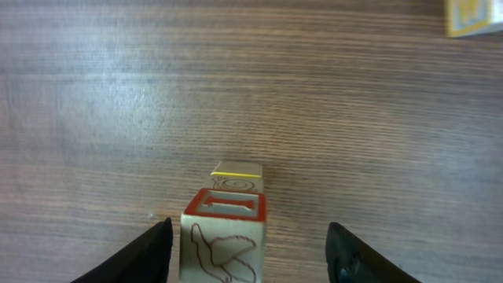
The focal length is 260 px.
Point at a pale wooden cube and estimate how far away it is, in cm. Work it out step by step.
Position in the image: (222, 233)
Opposite edges: (180, 235), (264, 237)
Size in pixels = √((264 - 180)² + (237 - 235)²) = 84 px
Actual size ≈ 3.0 cm
Depth = focal length · actual size / size in pixels = 260 · 3.0 / 84 = 9.3 cm
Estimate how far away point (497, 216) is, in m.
0.173
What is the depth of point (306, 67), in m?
0.167
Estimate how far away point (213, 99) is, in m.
0.174
